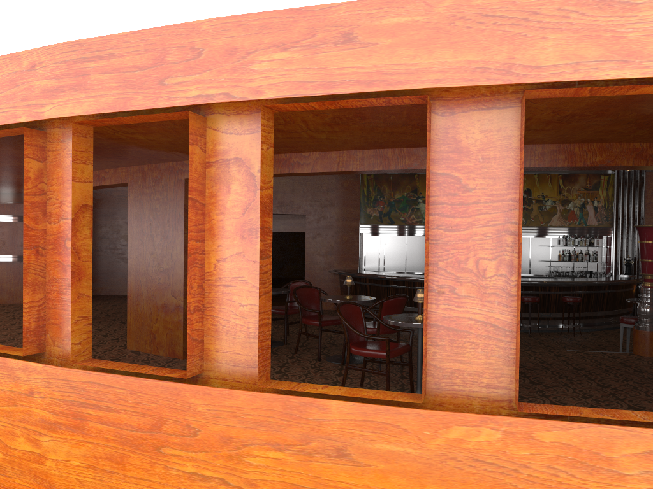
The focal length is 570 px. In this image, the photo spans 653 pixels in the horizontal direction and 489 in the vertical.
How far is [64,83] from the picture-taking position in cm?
328

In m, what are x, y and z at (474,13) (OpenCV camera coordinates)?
(0.66, -1.06, 2.50)

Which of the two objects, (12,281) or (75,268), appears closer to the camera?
(75,268)

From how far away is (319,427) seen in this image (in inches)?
108

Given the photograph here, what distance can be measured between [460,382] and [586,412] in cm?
57

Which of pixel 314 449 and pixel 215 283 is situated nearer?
pixel 314 449

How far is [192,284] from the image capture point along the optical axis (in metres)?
3.08

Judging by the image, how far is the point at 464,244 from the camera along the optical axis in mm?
2739

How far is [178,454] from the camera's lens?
3.00 m

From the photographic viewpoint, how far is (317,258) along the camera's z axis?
47.8 feet

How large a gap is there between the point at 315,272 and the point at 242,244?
37.7 ft

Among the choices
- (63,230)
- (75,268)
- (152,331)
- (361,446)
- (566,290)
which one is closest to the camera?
(361,446)

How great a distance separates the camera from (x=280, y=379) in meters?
5.55

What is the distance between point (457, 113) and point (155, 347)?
200 inches

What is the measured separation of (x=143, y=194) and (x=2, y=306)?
20.3ft

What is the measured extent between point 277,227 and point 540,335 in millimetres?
7253

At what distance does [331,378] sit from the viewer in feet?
18.5

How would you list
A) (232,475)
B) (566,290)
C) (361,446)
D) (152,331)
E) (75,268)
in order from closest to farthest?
1. (361,446)
2. (232,475)
3. (75,268)
4. (152,331)
5. (566,290)

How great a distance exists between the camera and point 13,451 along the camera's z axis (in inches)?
139

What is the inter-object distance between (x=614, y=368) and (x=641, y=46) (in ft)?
15.9

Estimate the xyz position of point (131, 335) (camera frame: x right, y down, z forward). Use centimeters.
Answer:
(-240, 102, 694)

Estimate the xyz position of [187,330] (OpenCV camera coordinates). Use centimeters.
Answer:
(-75, 42, 304)

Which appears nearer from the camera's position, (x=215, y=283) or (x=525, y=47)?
(x=525, y=47)
